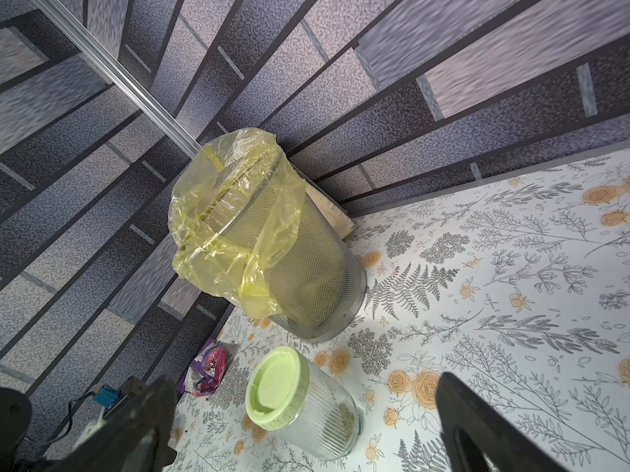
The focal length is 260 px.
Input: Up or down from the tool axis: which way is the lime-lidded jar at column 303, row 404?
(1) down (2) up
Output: 1
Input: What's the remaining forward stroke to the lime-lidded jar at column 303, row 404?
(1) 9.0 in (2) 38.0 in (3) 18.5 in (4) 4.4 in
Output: 4
